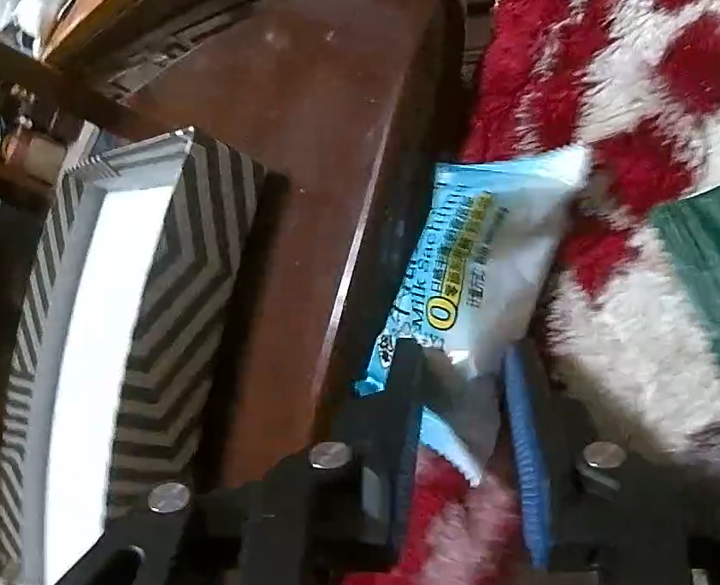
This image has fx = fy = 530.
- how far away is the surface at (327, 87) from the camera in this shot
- Close to 191 millimetres.
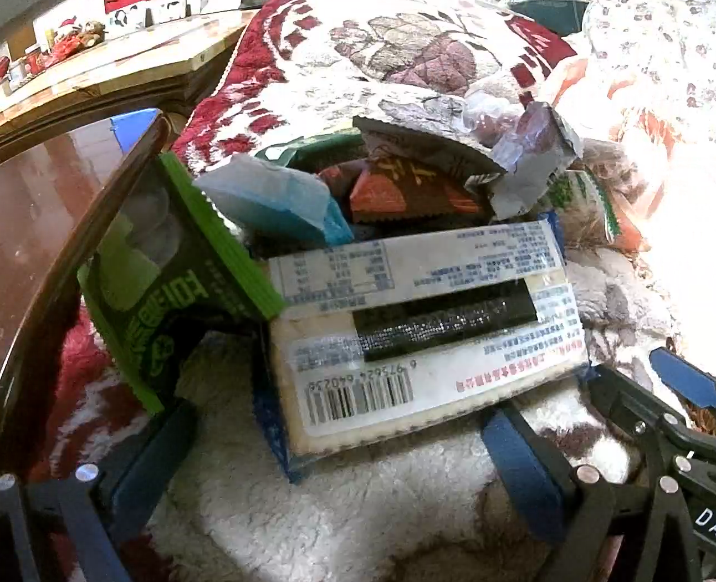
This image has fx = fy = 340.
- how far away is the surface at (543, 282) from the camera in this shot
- Close to 104 millimetres.
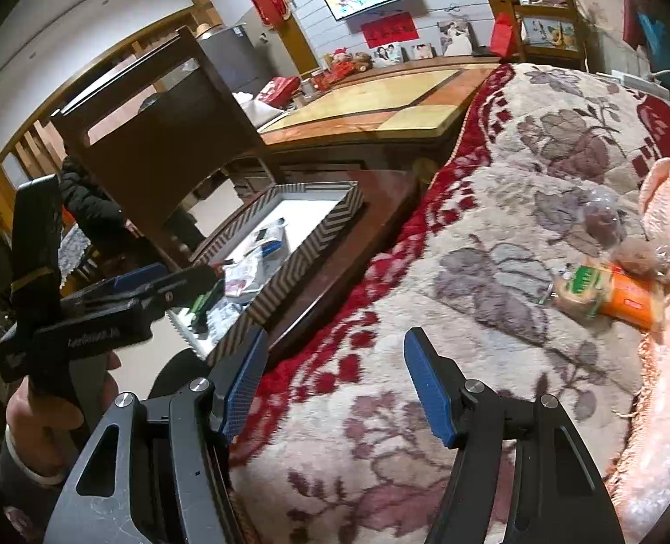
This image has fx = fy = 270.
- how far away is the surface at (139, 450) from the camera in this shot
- Close to 51 millimetres.
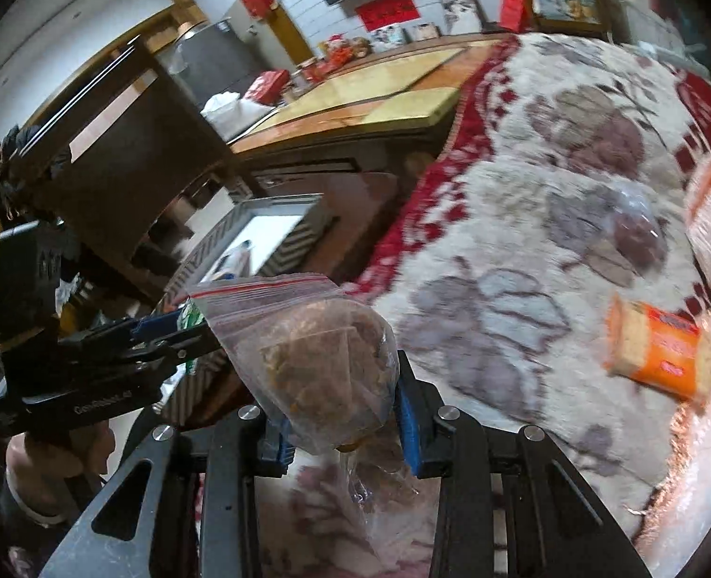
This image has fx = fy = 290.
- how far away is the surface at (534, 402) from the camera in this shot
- Close to 145 millimetres.
